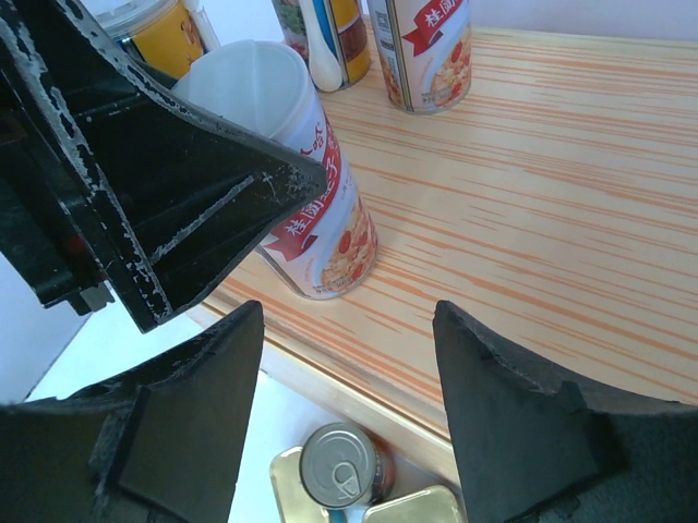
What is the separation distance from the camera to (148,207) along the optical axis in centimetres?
11.6

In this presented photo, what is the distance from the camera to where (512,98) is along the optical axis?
0.303 meters

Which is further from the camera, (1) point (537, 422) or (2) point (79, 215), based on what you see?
(2) point (79, 215)

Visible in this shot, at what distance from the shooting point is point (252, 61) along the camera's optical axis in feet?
0.549

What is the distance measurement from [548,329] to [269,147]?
0.520 ft

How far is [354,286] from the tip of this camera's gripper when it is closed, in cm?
9.6

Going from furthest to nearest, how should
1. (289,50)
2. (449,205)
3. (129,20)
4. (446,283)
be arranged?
(449,205)
(446,283)
(129,20)
(289,50)

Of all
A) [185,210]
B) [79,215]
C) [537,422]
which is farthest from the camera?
[185,210]

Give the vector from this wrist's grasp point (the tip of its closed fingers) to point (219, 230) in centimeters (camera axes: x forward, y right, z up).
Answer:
(-1.1, -4.1, 2.7)

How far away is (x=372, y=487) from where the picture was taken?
38.6cm

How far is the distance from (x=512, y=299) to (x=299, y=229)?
0.117 metres

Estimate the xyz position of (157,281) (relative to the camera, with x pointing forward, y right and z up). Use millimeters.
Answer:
(122, -56, -6)

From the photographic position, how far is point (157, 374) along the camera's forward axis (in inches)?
3.32

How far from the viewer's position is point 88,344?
0.690 metres

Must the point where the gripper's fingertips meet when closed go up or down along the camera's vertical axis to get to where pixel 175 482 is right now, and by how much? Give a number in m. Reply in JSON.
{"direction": "down", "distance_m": 0.022}

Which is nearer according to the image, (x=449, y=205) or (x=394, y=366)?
(x=394, y=366)

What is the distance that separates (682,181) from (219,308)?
0.274 metres

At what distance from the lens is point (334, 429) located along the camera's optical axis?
414 millimetres

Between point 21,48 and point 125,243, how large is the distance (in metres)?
0.046

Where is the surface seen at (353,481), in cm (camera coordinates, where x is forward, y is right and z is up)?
(38.6, 0.1, -20.0)

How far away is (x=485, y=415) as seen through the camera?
9.4 centimetres

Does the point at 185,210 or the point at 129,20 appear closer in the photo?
the point at 185,210

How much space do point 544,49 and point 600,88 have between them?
58 mm

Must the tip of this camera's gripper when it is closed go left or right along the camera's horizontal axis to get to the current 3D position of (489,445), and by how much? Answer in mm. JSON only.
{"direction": "right", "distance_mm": 31}

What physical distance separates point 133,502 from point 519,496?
6.6 cm

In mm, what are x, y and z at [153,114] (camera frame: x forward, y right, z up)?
(104, -49, 36)

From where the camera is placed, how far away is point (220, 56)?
0.174 meters
